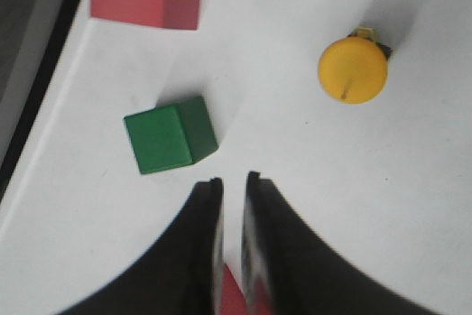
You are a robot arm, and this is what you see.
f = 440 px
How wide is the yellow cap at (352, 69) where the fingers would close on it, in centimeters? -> Probably around 3.6 cm.
